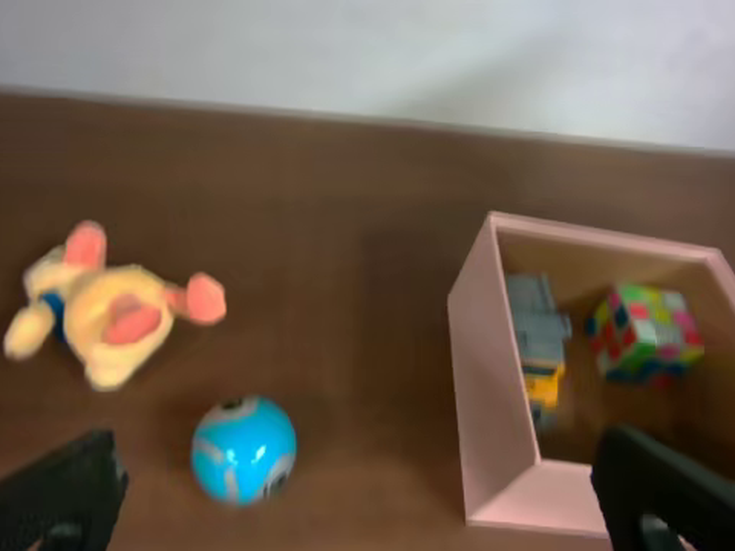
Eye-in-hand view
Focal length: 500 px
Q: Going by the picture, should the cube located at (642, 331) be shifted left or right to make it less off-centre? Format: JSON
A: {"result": "left"}
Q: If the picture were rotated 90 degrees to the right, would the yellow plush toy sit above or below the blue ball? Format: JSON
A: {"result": "above"}
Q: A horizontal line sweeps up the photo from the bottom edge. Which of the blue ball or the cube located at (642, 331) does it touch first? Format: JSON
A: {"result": "the blue ball"}
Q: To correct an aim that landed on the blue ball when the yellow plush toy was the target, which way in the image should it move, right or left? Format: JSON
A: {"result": "left"}
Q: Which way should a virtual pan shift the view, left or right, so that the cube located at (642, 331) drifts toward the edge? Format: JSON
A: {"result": "left"}
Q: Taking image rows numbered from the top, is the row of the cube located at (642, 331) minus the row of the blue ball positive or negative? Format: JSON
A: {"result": "negative"}
